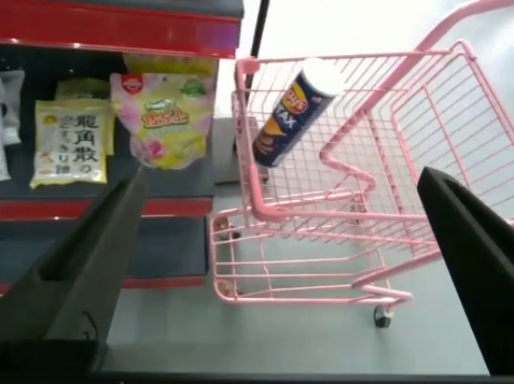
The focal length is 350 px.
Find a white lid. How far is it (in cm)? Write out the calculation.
Location: (321, 73)
Edge pixels: (305, 59), (339, 92)
Span in pixels = √((339 − 305)² + (92 − 59)²) = 47 px
Real span ≈ 6.6 cm
Depth = focal length × real span / span in pixels = 350 × 6.6 / 47 = 49.1 cm
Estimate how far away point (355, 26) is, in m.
1.996
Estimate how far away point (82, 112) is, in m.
0.705
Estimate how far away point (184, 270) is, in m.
1.005
